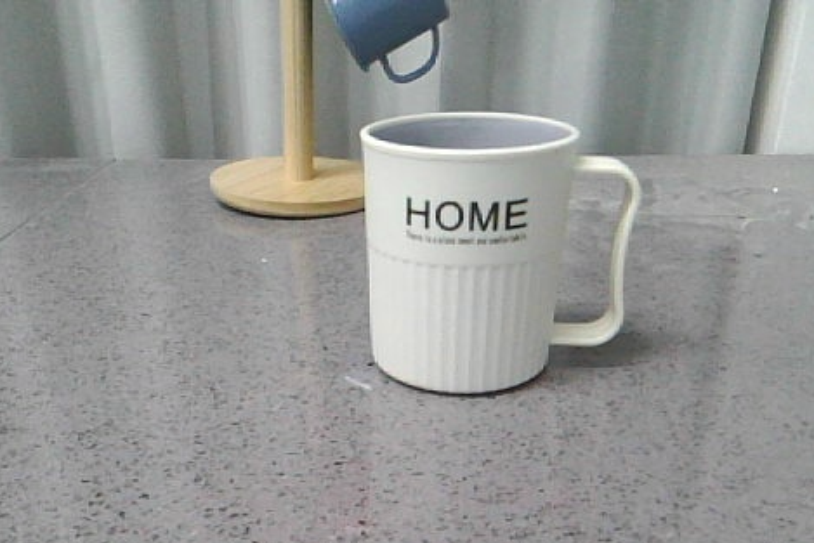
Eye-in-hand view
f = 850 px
Tell me how wide the cup is.
[A] 3 cm
[B] 5 cm
[C] 2 cm
[D] 10 cm
=> [D]
Please report the distance between the lens and the cup.
[A] 31 cm
[B] 81 cm
[C] 51 cm
[D] 131 cm
=> [A]
